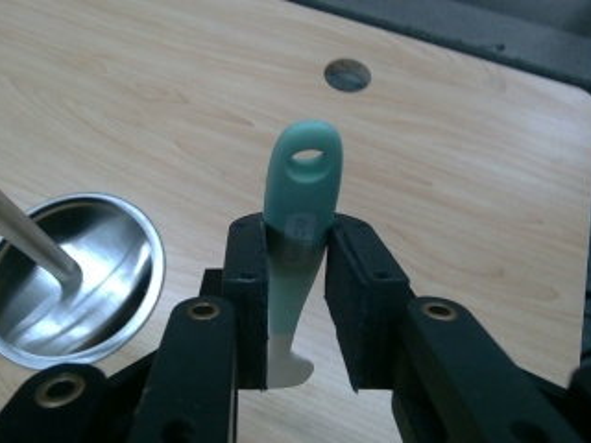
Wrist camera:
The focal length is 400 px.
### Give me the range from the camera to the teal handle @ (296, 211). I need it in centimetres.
9.7 centimeters

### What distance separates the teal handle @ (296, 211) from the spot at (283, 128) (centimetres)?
30.6 centimeters

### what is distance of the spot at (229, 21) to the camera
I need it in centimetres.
45.3 centimeters

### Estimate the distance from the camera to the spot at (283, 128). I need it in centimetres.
39.0 centimeters

